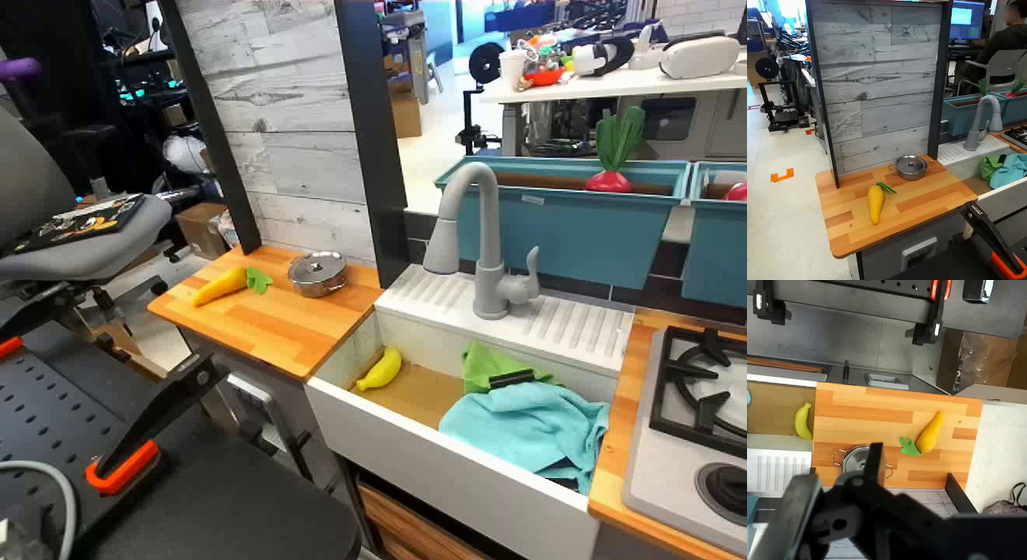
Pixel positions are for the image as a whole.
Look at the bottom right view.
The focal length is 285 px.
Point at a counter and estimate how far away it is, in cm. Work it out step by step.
Location: (867, 404)
Edges: (813, 433), (973, 448)
Apparent size = √((973 − 813)² + (448 − 433)²) = 161 px
True size ≈ 38.5 cm
Depth = focal length × true size ÷ apparent size = 285 × 38.5 ÷ 161 = 68.2 cm
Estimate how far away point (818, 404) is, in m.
0.615
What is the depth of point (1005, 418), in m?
1.336
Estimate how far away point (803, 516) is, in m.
0.093
